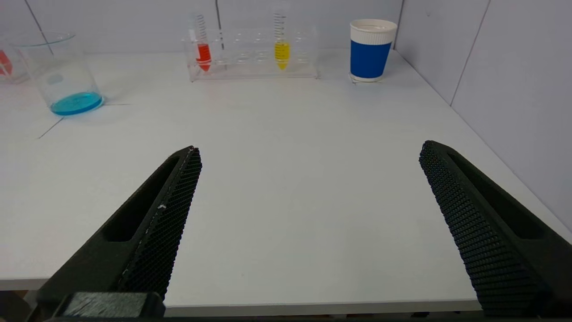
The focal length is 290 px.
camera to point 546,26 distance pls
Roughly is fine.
About 28 cm.
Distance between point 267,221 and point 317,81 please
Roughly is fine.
About 33 cm.
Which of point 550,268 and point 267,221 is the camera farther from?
Point 267,221.
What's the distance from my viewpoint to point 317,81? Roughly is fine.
About 53 cm.
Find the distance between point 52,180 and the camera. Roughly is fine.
About 32 cm.
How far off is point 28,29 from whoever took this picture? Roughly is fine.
About 64 cm.
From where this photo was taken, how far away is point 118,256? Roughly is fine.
About 7 cm.
